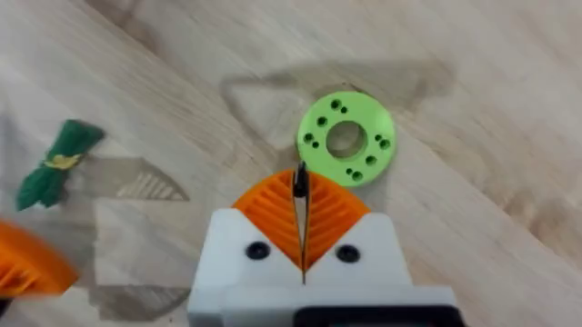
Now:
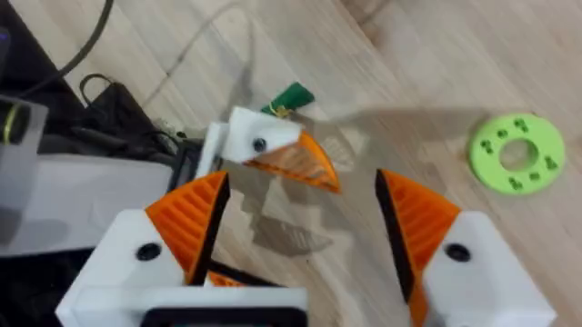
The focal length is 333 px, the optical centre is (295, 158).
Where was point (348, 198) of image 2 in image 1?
[188, 236]
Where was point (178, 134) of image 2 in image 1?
out of view
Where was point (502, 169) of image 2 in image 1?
[335, 161]
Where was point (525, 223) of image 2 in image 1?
[383, 208]
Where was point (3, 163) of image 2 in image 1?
out of view
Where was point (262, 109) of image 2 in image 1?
[41, 162]
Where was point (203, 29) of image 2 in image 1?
out of view
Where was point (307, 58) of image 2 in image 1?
[74, 84]
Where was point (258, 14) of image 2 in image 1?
out of view
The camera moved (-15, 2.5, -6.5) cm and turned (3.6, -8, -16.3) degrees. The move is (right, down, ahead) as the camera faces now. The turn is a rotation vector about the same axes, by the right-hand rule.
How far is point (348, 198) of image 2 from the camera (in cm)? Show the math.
Same point in image 1: (188, 236)
Lens distortion: small
Without the rotation = (188, 236) rotated by (-3.6, 8, 16.3) degrees = (216, 229)
Disparity in x = 216 - 348 = -132 px
Pixels from centre = 216 - 295 = -79 px
Depth = (focal length * move right - pixels from centre * move ahead) / disparity = (333 * (-15) - (-79) * (-6.5)) / (-132) = (-4995 - 513.5) / (-132) = -5508.5 / (-132) = 41.7 cm
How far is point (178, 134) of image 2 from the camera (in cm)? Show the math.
Same point in image 1: out of view, so can't triangulate
Depth by eye ≈ 44.9 cm
